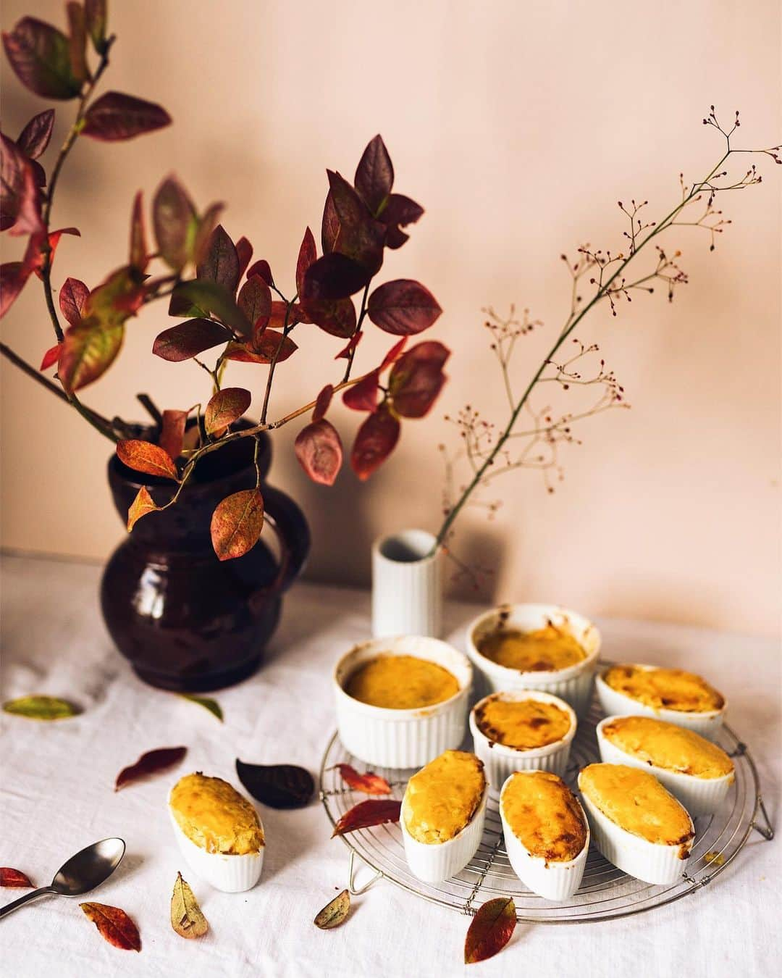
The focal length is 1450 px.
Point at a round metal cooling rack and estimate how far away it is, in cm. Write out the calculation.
Pixel: (597, 872)
Edges: (347, 845), (773, 833)
Apparent span = sqrt((773 - 347)^2 + (845 - 833)^2) = 426 px
Actual span ≈ 30.8 cm
Depth = focal length * actual span / apparent span = 1450 * 30.8 / 426 = 104.8 cm
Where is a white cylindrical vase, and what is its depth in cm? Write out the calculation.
Pixel: (407, 584)
Edges: (405, 530), (407, 634)
Apparent span = sqrt((407 - 405)^2 + (634 - 530)^2) = 104 px
Actual span ≈ 9.1 cm
Depth = focal length * actual span / apparent span = 1450 * 9.1 / 104 = 126.9 cm
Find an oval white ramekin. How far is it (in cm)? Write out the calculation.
Pixel: (672, 779)
Edges: (597, 740), (721, 802)
Apparent span = sqrt((721 - 597)^2 + (802 - 740)^2) = 139 px
Actual span ≈ 10.1 cm
Depth = focal length * actual span / apparent span = 1450 * 10.1 / 139 = 105.4 cm
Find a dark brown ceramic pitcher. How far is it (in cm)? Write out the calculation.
Pixel: (190, 581)
Edges: (165, 689), (237, 440)
Apparent span = sqrt((237 - 165)^2 + (689 - 440)^2) = 259 px
Actual span ≈ 21.6 cm
Depth = focal length * actual span / apparent span = 1450 * 21.6 / 259 = 120.9 cm
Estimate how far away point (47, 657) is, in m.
1.299
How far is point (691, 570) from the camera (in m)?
1.324
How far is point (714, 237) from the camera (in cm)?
119.3
